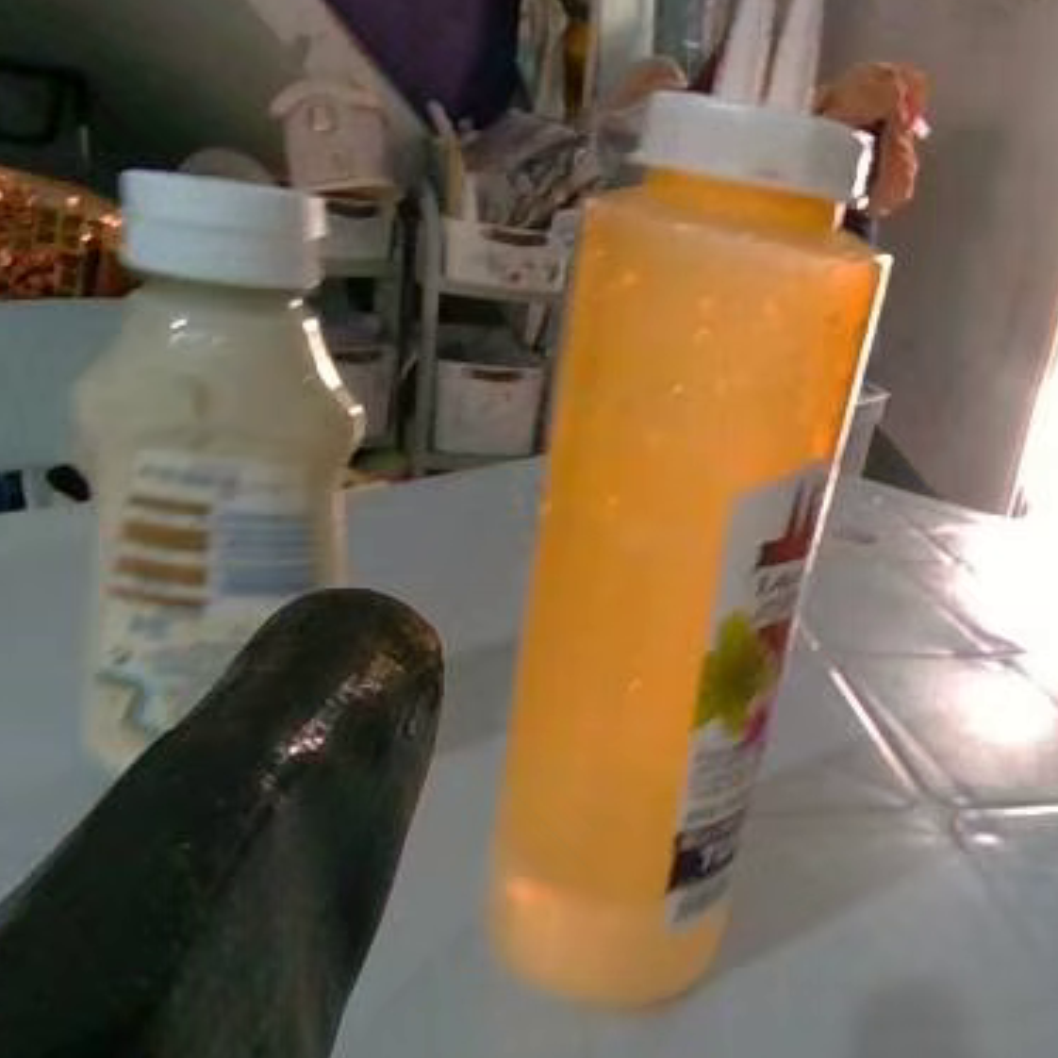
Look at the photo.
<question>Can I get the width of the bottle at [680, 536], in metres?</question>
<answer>My estimate is 0.048 metres.</answer>
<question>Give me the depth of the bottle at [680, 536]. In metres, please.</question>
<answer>I'd estimate 0.190 metres.</answer>
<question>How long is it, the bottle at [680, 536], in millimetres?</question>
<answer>I'd say 166 millimetres.</answer>
